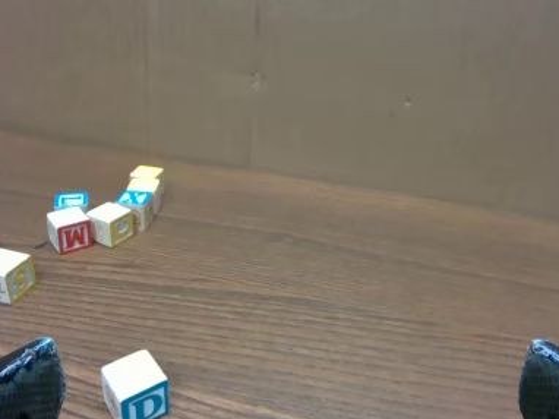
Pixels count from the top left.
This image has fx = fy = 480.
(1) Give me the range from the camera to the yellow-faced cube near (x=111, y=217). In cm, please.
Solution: about 44.5 cm
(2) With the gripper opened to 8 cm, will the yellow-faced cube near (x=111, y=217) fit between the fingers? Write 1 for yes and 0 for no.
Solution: 1
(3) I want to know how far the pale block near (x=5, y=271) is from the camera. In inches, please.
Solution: about 14.2 in
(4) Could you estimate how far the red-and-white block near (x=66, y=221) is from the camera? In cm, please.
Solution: about 43.1 cm
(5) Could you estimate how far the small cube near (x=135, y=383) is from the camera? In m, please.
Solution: about 0.276 m
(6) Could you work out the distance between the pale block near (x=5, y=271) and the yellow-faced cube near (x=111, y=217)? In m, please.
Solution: about 0.105 m
